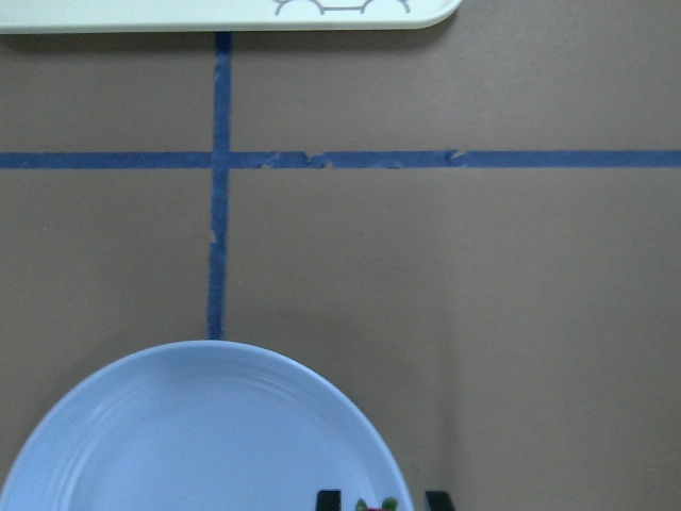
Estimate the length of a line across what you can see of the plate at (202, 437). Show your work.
Real size ≈ 16.2 cm
Edges: (38, 425), (371, 425)
Size in pixels = 371 - 38 = 333 px
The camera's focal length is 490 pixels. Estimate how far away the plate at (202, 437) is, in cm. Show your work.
Depth = focal length × real size / size in pixels = 490 × 16.2 / 333 = 23.8 cm
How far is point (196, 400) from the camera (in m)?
0.257
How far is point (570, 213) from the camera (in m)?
0.268
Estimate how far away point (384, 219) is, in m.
0.271
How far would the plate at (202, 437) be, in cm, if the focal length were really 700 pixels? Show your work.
Depth = focal length × real size / size in pixels = 700 × 16.2 / 333 = 34.1 cm
